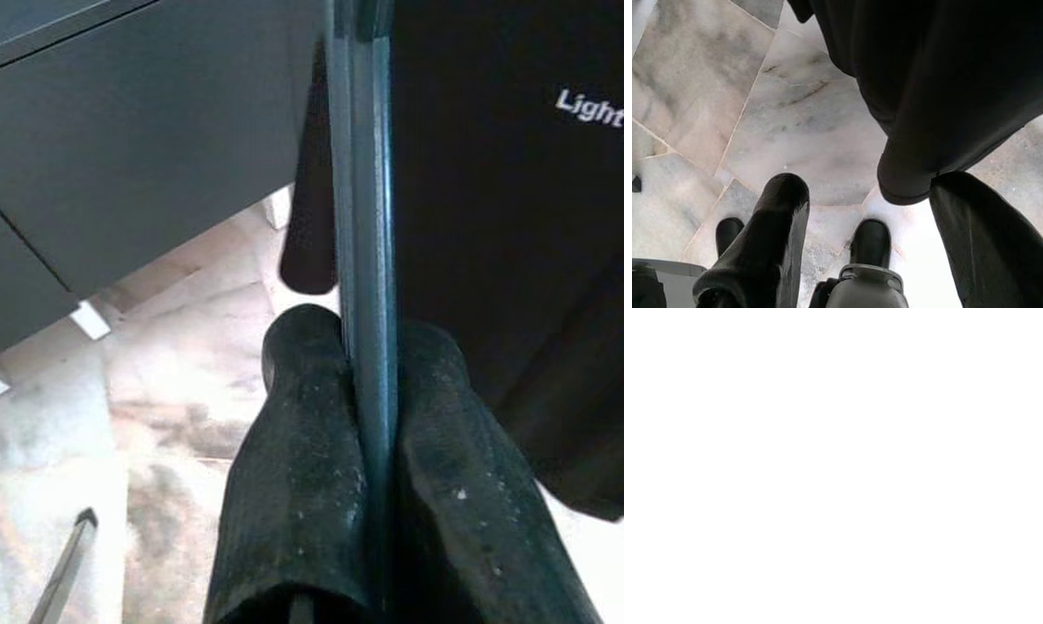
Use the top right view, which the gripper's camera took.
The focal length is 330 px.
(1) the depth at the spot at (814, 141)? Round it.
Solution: approximately 65 cm
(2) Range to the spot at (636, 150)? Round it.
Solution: approximately 72 cm
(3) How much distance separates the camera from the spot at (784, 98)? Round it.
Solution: approximately 67 cm
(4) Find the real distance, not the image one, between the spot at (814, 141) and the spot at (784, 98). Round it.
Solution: approximately 11 cm
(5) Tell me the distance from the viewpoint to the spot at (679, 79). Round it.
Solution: approximately 71 cm
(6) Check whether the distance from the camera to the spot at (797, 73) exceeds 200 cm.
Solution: no
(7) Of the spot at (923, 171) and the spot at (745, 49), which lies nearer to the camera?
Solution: the spot at (923, 171)
